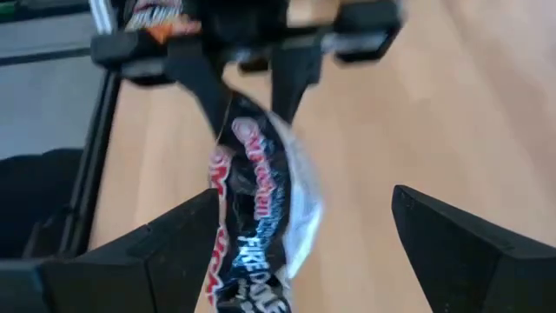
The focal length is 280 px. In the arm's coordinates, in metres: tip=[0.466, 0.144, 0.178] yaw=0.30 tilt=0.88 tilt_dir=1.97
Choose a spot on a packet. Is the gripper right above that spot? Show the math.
Packet: at (261, 218)
Going straight down, the gripper lands at: (305, 221)
Error right in the picture ~ -0.020 m
Error up in the picture ~ 0.001 m
Picture right, in the arm's axes = (cos(yaw), sin(yaw)) = (cos(0.30), sin(0.30)) = (0.955, 0.296)
Picture up, in the arm's axes = (-sin(yaw), cos(yaw)) = (-0.296, 0.955)
Move = error right * picture right + error up * picture up = -0.020 * (0.955, 0.296) + 0.001 * (-0.296, 0.955) = (-0.019, -0.005) m
Target = tip + move = (0.466, 0.144) + (-0.019, -0.005) = (0.447, 0.139) m
Distance to move = sqrt((-0.019)**2 + (-0.005)**2) = 0.01965 m
Lined up (within 0.02 m)? 0.01965 < 0.02, so yes
